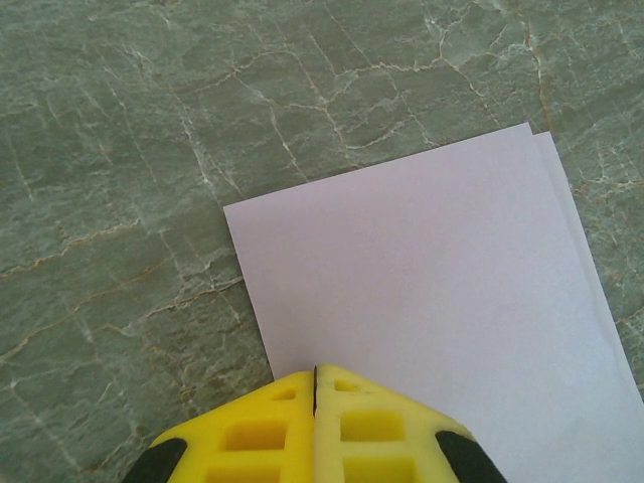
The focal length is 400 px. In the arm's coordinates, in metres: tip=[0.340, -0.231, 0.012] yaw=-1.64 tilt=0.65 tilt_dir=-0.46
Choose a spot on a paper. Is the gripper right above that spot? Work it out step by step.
Paper: at (433, 272)
Spot straight below the gripper: (320, 387)
Error right in the picture ≈ 0.032 m
Error up in the picture ≈ 0.028 m
Picture right, in the arm's axes = (cos(yaw), sin(yaw)) = (cos(-1.64), sin(-1.64)) = (-0.069, -0.998)
Picture up, in the arm's axes = (-sin(yaw), cos(yaw)) = (0.998, -0.069)
Move = error right × picture right + error up × picture up = 0.032 × (-0.069, -0.998) + 0.028 × (0.998, -0.069) = (0.026, -0.034) m
Goal = tip + move = (0.340, -0.231) + (0.026, -0.034) = (0.366, -0.265) m
Distance to move = √(0.026² + (-0.034)²) = 0.043 m
Lined up (within 0.02 m)? 0.043 ≥ 0.02, so no
